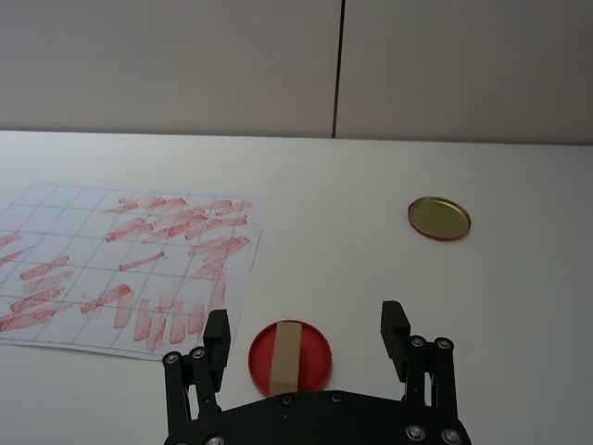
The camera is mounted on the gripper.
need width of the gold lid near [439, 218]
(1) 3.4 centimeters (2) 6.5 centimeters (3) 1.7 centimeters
(2) 6.5 centimeters
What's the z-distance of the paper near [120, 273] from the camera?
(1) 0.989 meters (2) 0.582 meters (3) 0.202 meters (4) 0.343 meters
(4) 0.343 meters
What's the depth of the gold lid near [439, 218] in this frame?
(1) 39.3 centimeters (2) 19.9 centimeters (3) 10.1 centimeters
(1) 39.3 centimeters
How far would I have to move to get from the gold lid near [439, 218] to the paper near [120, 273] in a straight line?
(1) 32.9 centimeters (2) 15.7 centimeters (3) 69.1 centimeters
(1) 32.9 centimeters
